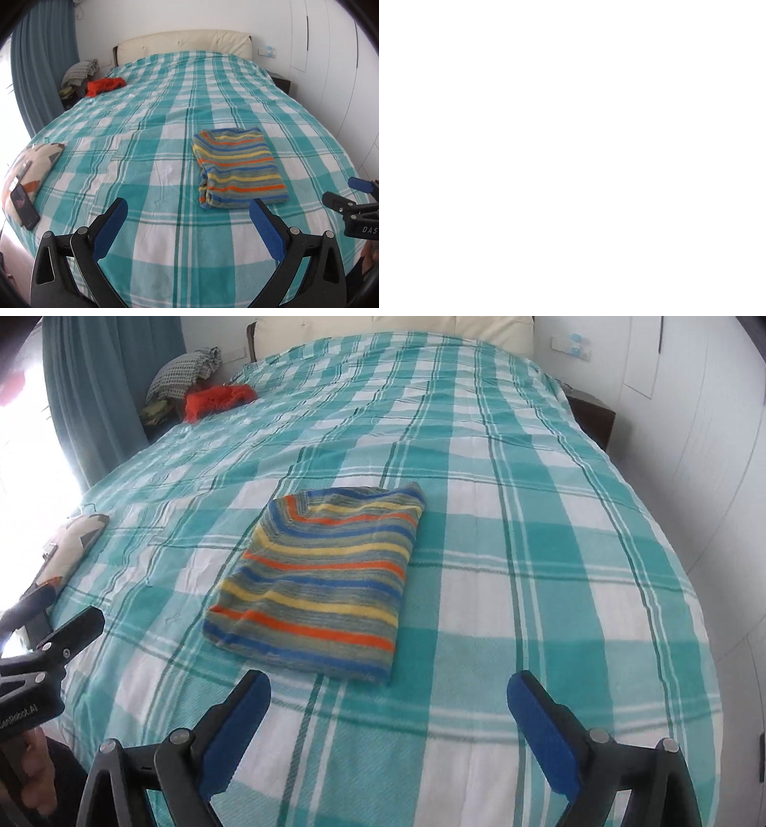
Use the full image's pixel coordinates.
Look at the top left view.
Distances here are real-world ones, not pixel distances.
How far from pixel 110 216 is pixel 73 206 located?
315 millimetres

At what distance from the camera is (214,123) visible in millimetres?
483

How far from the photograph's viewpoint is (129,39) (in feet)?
4.177

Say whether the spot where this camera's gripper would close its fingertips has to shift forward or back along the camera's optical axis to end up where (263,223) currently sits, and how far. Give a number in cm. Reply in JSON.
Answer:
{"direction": "back", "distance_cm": 5.0}

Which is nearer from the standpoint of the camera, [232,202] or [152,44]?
[232,202]

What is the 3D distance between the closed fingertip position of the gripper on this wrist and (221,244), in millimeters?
151

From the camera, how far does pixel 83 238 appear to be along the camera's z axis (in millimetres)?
55

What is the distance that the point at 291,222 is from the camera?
216 millimetres

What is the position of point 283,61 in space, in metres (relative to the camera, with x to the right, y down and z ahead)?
(1.307, -1.301, 1.347)

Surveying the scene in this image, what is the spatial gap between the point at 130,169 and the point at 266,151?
0.357 meters

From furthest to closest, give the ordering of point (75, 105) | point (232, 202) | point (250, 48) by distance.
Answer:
point (250, 48)
point (75, 105)
point (232, 202)

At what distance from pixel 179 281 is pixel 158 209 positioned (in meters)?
0.149

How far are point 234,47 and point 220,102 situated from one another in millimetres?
1214

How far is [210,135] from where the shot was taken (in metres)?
0.424

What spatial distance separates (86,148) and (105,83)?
39.06 inches

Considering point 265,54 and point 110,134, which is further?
point 265,54

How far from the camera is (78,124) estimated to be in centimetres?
60.4

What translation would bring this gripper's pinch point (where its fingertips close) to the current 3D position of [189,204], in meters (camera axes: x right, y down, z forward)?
(0.005, 0.059, 0.148)

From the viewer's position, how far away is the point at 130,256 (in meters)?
0.201

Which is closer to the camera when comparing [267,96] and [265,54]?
[267,96]

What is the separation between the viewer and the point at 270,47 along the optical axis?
1.263 metres

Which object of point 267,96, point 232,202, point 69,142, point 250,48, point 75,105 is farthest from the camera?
point 250,48

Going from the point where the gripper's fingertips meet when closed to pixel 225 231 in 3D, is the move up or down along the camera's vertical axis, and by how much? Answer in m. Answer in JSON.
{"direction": "down", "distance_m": 0.096}

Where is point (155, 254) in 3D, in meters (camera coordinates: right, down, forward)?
(-0.055, 0.167, 0.207)

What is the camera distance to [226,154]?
1.197 ft

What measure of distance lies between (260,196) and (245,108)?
16.24 inches

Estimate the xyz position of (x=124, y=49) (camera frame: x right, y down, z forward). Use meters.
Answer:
(-0.782, -1.344, 1.335)
